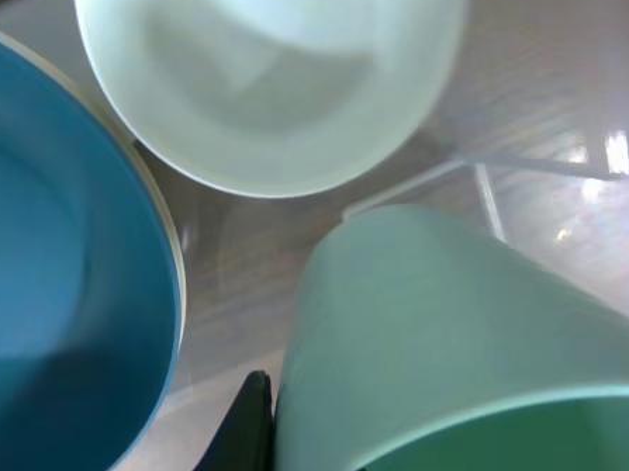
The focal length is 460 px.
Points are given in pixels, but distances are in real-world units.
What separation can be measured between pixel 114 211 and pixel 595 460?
169 mm

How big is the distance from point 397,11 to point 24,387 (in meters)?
0.227

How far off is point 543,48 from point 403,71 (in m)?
0.100

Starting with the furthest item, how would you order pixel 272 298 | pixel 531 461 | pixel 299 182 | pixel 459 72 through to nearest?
pixel 272 298
pixel 459 72
pixel 299 182
pixel 531 461

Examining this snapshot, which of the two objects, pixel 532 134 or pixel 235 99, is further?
pixel 532 134

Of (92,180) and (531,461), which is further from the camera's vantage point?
(92,180)

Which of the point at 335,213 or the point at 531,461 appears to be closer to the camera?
the point at 531,461

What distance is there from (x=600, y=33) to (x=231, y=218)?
0.654 feet

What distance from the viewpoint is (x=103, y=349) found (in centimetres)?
19.8

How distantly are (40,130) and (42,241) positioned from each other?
0.053 meters

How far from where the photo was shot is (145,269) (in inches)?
6.85

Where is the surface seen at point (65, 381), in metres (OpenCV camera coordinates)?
(-0.114, 0.067, 0.201)

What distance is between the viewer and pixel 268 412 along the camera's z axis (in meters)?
0.075

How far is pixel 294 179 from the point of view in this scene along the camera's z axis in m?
0.161

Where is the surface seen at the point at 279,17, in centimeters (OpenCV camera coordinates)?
(-1.4, -8.7, 18.0)

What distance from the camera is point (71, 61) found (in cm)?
18.9

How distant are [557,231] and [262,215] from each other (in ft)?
0.536

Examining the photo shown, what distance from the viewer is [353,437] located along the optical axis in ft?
0.207

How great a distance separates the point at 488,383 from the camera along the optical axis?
2.65 inches

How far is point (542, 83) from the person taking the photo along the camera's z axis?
0.230 metres

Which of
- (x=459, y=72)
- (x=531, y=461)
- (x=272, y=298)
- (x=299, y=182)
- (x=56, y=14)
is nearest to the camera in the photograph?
(x=531, y=461)

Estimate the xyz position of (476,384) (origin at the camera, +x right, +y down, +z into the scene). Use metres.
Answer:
(0.023, 0.022, 0.067)

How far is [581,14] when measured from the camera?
8.72 inches
